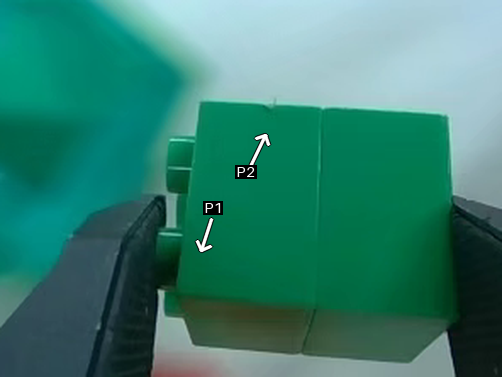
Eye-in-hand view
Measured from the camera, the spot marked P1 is 9.5 cm away.
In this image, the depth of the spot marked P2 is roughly 10.3 cm.
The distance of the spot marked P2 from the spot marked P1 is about 2.1 cm.
